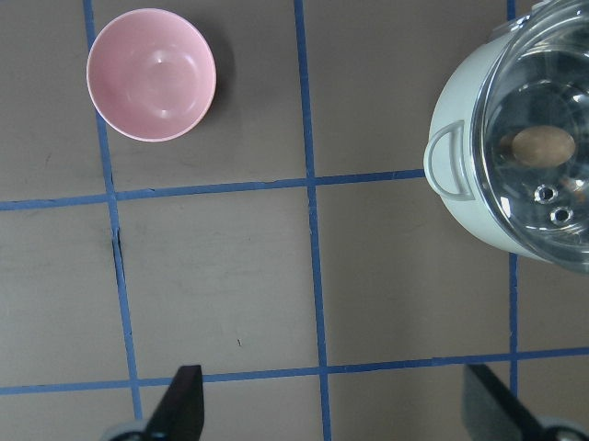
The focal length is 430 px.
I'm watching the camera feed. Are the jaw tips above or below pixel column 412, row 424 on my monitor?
Above.

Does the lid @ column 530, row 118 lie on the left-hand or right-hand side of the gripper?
Right.

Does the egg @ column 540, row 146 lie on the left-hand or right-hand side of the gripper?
Right.

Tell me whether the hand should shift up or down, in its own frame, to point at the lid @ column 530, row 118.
Up.

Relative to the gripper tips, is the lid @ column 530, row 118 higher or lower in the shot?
Higher.

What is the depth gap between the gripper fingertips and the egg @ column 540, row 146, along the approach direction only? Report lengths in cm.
28.5 cm.

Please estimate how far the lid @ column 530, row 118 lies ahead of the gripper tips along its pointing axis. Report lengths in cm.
31.3 cm.

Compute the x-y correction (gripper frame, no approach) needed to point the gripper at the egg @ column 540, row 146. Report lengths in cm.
23.6 cm right; 10.5 cm up.

